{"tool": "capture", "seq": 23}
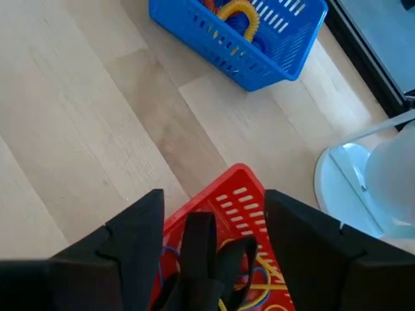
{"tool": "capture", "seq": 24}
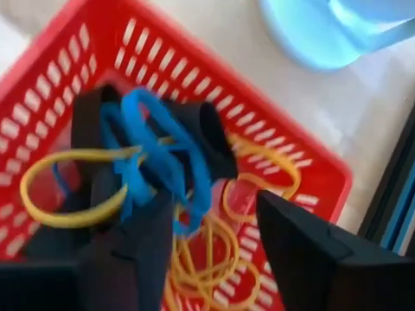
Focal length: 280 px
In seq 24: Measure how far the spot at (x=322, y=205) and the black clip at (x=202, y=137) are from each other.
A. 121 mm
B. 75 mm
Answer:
B.
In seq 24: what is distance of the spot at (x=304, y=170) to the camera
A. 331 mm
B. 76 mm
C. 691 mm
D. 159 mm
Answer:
D.
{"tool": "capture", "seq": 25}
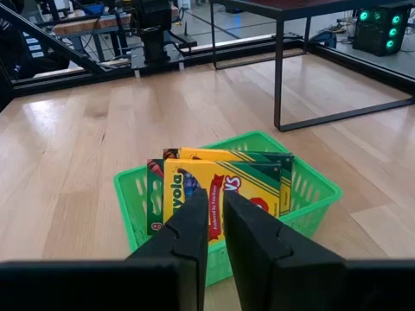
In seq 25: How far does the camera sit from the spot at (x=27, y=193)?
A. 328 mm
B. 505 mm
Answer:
A.
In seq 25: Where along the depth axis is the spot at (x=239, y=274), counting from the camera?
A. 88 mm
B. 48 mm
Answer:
A.
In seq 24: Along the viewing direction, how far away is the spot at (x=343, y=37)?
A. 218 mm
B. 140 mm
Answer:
A.
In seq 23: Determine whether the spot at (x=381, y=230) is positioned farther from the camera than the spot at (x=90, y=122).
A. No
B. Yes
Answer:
B.
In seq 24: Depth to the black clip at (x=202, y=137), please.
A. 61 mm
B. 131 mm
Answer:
B.
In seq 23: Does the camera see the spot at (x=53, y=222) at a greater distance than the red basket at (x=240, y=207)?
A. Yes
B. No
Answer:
B.
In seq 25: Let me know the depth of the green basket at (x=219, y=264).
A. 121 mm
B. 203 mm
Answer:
B.
